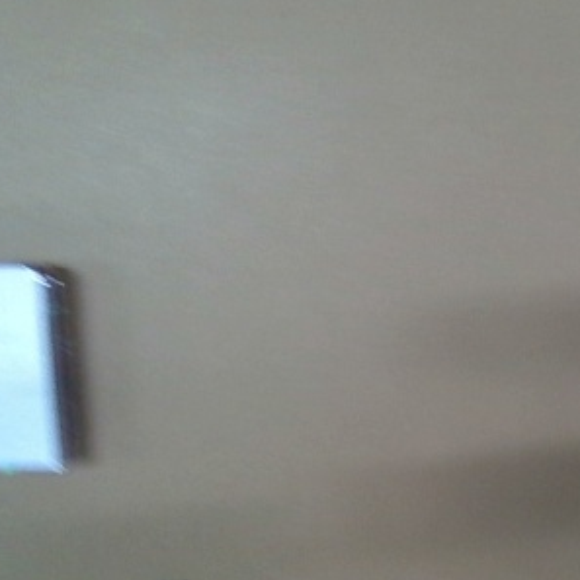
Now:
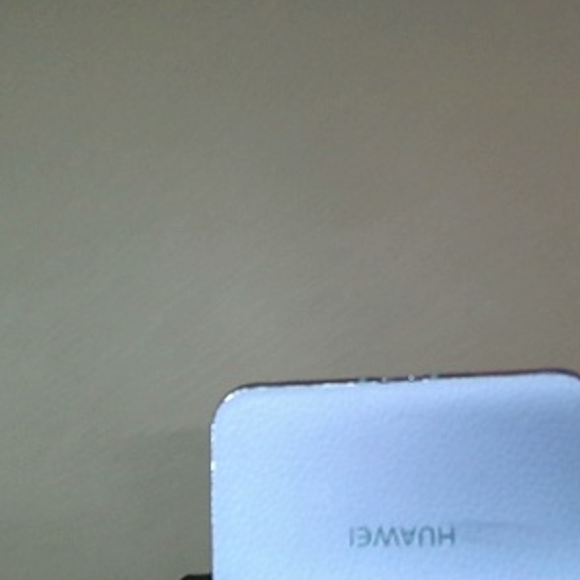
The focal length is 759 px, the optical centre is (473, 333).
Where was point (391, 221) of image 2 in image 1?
[92, 30]
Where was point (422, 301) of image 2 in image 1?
[116, 87]
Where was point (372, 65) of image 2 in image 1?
out of view
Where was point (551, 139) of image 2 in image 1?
out of view
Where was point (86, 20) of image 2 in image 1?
out of view
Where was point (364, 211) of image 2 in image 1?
[73, 23]
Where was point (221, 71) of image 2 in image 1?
out of view
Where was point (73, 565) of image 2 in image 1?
out of view
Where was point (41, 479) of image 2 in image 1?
out of view
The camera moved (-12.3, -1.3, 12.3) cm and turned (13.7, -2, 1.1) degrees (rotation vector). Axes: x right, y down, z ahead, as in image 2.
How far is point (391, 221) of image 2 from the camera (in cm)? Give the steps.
Same point in image 1: (92, 30)
Lens distortion: small
Without the rotation = (92, 30) rotated by (-13.7, 2, -1.1) degrees = (143, 235)
Disparity in x = 143 - 391 = -248 px
Pixels from centre = 143 - 473 = -330 px
Depth = (focal length * move right - pixels from centre * move ahead) / disparity = (759 * (-12.3) - (-330) * 12.3) / (-248) = (-9335.7 - (-4059)) / (-248) = -5276.7 / (-248) = 21.3 cm
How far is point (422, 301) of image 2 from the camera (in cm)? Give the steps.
Same point in image 1: (116, 87)
Lens distortion: small
Without the rotation = (116, 87) rotated by (-13.7, 2, -1.1) degrees = (160, 285)
Disparity in x = 160 - 422 = -262 px
Pixels from centre = 160 - 473 = -313 px
Depth = (focal length * move right - pixels from centre * move ahead) / disparity = (759 * (-12.3) - (-313) * 12.3) / (-262) = (-9335.7 - (-3849.9)) / (-262) = -5485.8 / (-262) = 20.9 cm
